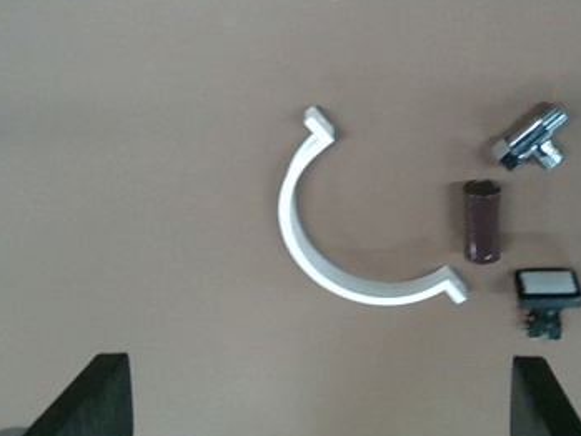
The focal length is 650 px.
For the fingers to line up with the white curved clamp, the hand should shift 0.076 m right.
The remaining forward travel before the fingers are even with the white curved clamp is 0.353 m.
